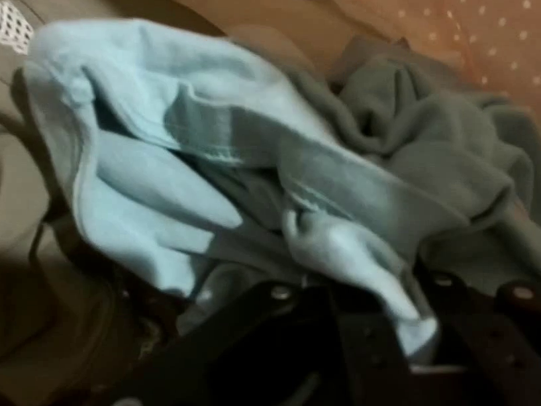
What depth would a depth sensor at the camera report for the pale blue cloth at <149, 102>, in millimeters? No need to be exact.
145 mm.
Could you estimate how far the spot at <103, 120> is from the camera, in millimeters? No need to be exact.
145 mm.
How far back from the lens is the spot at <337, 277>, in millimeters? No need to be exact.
124 mm.
